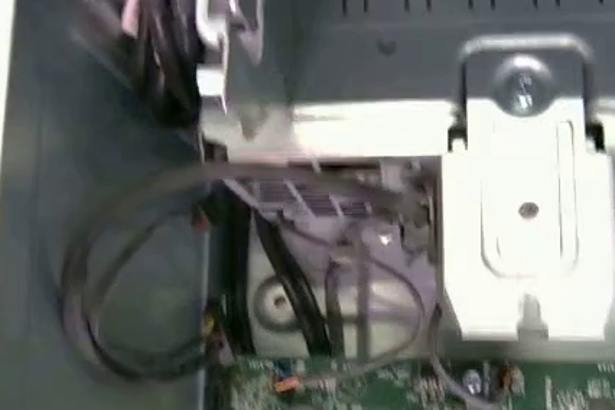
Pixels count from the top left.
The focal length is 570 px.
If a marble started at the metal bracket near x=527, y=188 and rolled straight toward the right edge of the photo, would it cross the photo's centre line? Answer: no
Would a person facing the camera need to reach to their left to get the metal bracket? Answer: yes
